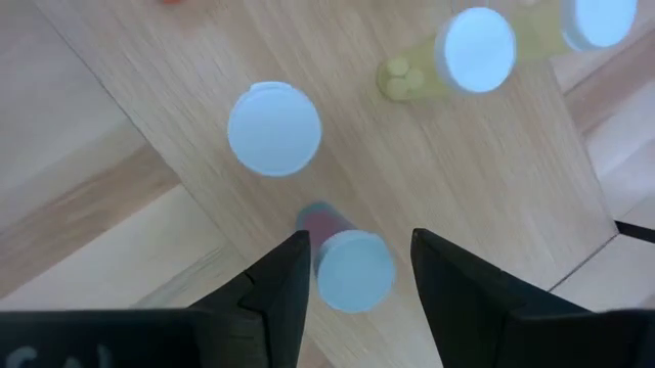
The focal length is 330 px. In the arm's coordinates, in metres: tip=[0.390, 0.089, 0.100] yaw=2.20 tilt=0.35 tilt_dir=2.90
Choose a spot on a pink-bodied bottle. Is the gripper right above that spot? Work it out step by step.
Pink-bodied bottle: at (354, 268)
Where the gripper would land: (361, 244)
Offset right in the image ≈ -0.003 m
Offset up in the image ≈ -0.006 m
Image right, in the arm's axes = (cos(yaw), sin(yaw)) = (cos(2.20), sin(2.20)) = (-0.589, 0.808)
Image up, in the arm's axes = (-sin(yaw), cos(yaw)) = (-0.808, -0.589)
Move = offset right · image right + offset up · image up = -0.003 · (-0.589, 0.808) + (-0.006) · (-0.808, -0.589) = (0.007, 0.001) m
New position = tip + move = (0.390, 0.089) + (0.007, 0.001) = (0.397, 0.090) m
Length of the move = √(0.007² + 0.001²) = 0.007 m
Lined up (within 0.02 m)? 0.007 < 0.02, so yes
